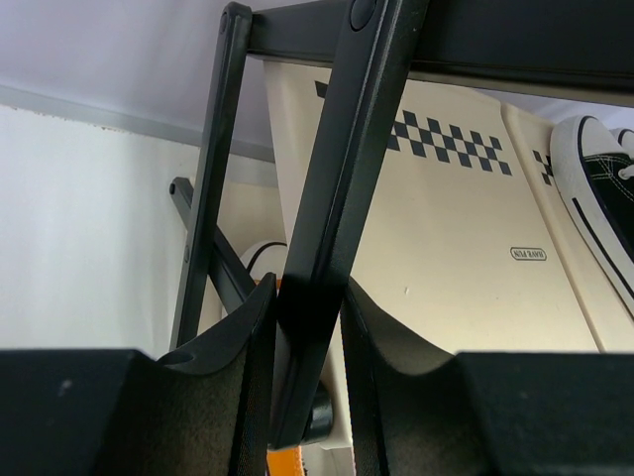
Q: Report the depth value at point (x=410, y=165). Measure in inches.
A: Its depth is about 9.8 in.
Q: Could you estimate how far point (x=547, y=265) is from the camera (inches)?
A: Close to 11.2 in.
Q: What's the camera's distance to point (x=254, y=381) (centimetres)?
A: Somewhere near 8.2 cm.
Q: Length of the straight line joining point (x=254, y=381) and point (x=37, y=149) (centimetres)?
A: ~38.1 cm
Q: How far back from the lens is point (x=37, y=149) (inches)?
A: Close to 13.9 in.
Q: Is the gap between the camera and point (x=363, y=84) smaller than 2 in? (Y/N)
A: N.
